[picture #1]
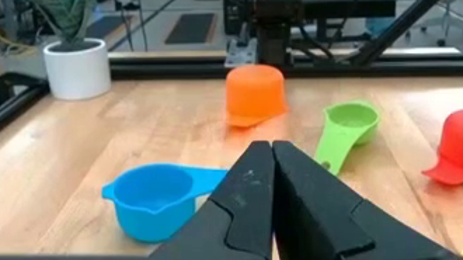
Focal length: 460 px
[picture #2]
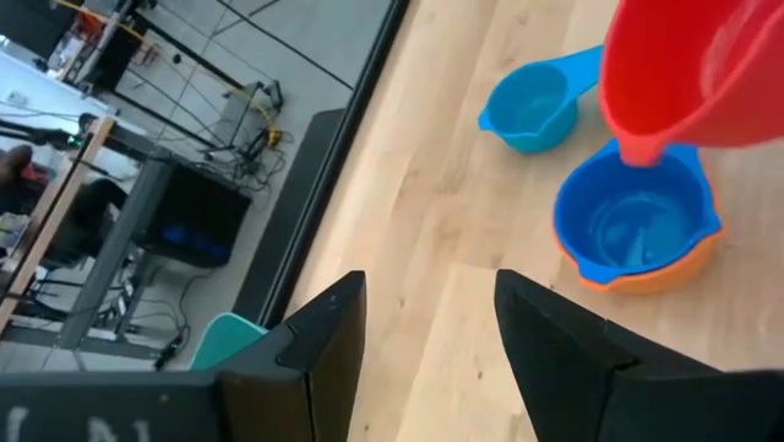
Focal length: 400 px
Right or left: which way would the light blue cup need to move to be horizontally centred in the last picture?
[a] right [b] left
b
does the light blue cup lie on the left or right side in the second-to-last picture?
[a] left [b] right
a
